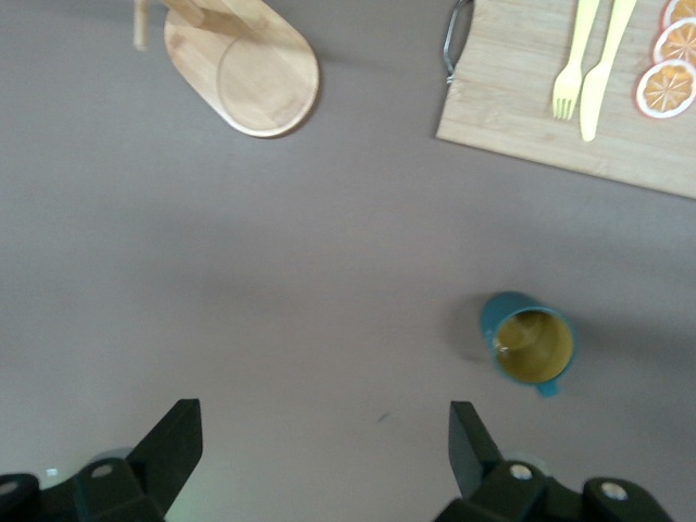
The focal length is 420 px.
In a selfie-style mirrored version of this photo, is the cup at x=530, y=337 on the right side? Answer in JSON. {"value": "no"}
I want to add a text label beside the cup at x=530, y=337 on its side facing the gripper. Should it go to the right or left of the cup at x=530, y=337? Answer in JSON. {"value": "left"}
